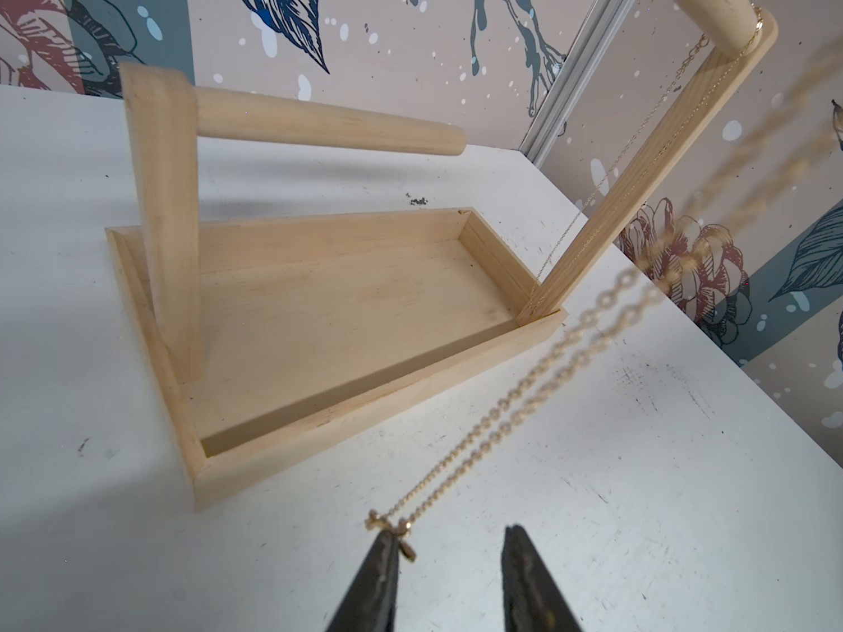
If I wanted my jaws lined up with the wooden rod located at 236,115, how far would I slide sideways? left 7.3 centimeters
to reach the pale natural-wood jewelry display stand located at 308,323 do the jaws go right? no
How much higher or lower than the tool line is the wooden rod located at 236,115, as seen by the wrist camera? up 9.1 centimeters
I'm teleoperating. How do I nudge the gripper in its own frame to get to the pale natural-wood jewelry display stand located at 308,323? left 10.0 centimeters / down 3.0 centimeters / forward 17.8 centimeters
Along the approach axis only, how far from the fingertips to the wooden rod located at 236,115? 8.5 centimeters
